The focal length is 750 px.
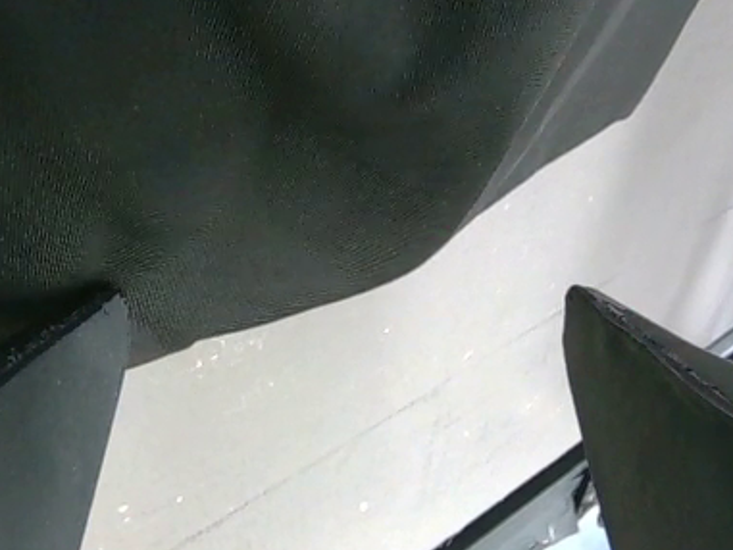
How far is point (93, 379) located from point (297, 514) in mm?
196

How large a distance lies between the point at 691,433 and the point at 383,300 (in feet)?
0.505

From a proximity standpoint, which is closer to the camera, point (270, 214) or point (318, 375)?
point (270, 214)

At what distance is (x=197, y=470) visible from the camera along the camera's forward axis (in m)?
0.242

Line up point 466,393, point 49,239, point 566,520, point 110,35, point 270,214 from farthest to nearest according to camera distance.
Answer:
point 566,520 > point 466,393 > point 270,214 > point 49,239 > point 110,35

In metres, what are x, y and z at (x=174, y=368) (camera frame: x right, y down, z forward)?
(-0.052, 0.025, 0.202)

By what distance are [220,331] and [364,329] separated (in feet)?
0.277

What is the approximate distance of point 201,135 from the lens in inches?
4.56

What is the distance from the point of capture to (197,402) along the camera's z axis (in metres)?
0.220

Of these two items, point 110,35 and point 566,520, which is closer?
point 110,35

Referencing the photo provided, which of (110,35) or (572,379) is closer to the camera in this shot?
(110,35)

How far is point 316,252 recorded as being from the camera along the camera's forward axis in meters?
0.156

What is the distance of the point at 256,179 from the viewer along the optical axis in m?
0.132

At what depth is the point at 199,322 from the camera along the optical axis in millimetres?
164

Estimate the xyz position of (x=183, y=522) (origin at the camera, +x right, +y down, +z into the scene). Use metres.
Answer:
(-0.062, 0.083, 0.257)

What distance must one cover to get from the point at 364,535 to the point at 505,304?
14.3 centimetres

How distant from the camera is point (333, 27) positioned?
0.106m

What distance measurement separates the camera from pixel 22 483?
103 mm

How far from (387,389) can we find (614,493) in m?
0.167

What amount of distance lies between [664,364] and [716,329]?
1.664 feet

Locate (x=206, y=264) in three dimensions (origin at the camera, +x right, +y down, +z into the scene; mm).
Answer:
(-31, -2, 146)

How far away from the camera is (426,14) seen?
111 millimetres

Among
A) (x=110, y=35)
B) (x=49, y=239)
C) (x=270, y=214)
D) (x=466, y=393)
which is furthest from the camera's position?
(x=466, y=393)
